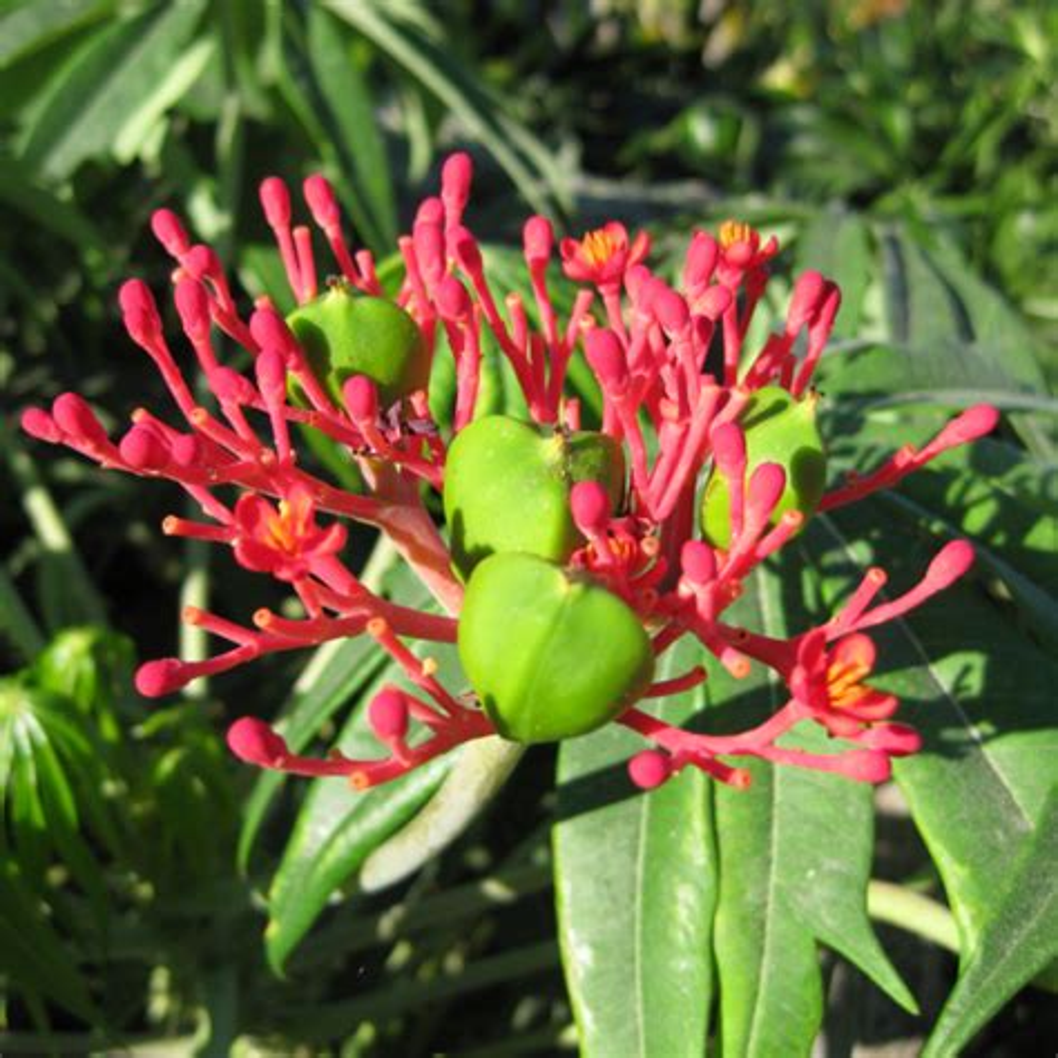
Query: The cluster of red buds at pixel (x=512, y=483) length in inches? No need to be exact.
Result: About 4 in.
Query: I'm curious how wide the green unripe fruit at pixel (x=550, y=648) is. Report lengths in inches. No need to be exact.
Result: Roughly 1 in.
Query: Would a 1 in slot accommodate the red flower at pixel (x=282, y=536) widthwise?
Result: yes
